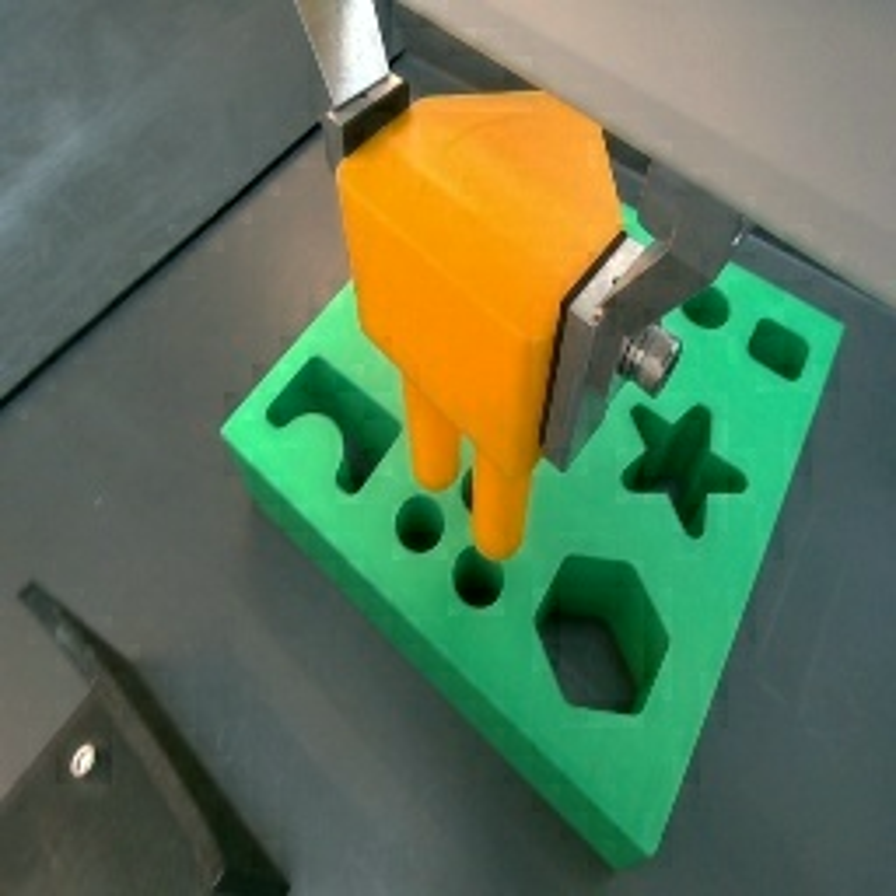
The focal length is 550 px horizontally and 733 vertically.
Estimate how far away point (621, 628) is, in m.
0.26
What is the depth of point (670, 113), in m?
0.07
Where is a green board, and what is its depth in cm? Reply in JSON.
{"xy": [593, 659], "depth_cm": 26.2}
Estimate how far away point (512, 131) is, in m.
0.14
